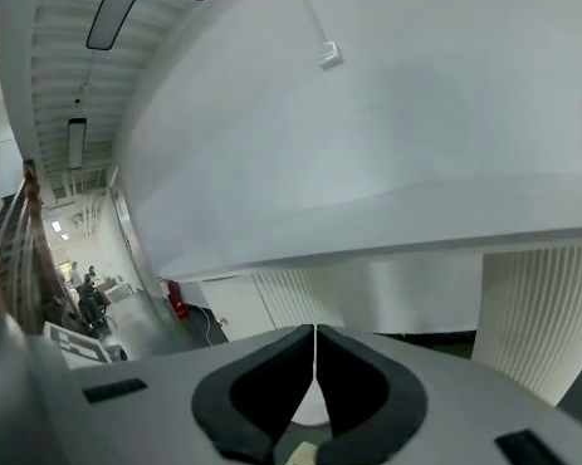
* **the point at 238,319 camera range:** 45.0 centimeters
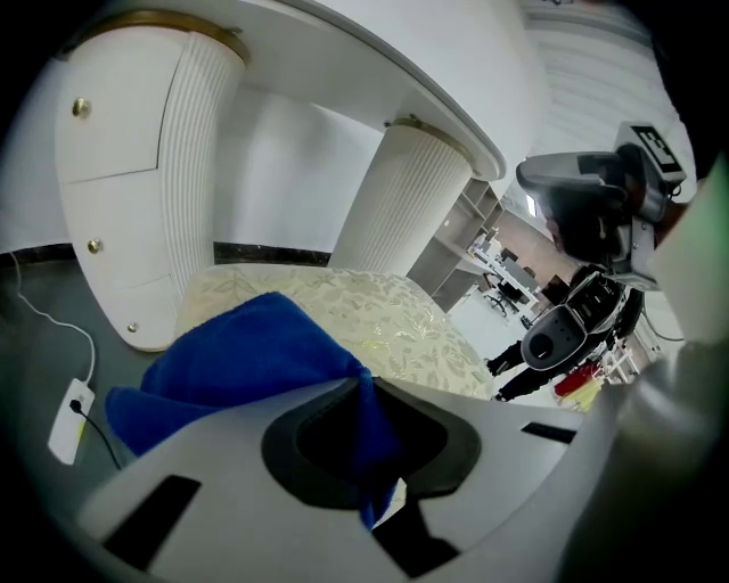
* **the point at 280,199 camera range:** 65.6 centimeters
